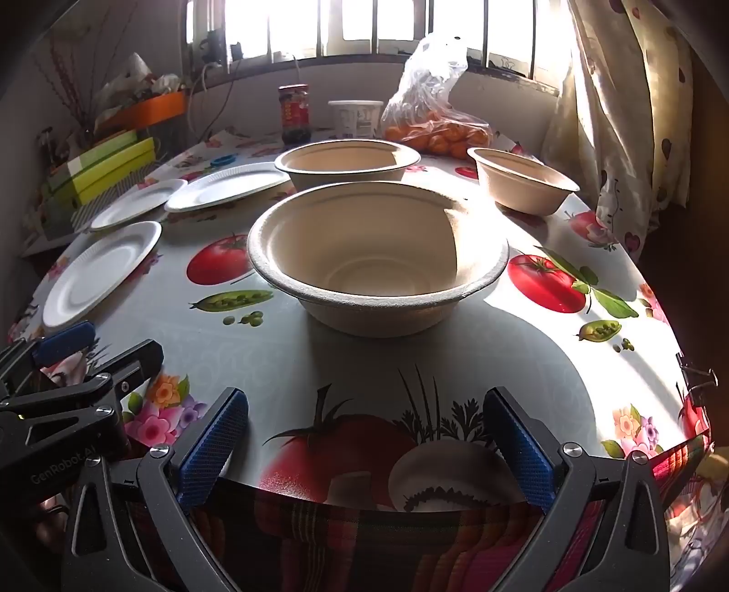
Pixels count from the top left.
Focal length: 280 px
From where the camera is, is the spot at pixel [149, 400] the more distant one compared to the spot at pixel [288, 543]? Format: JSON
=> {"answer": true}
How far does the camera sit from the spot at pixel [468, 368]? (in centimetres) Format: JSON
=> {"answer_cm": 12.7}
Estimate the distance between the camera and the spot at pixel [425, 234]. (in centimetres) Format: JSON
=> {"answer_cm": 17.6}
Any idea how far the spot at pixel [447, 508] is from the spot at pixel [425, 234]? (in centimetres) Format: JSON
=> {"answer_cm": 15.5}
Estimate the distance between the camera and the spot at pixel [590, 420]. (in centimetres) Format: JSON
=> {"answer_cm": 9.9}
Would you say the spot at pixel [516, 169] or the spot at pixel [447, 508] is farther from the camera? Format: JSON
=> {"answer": "spot at pixel [516, 169]"}
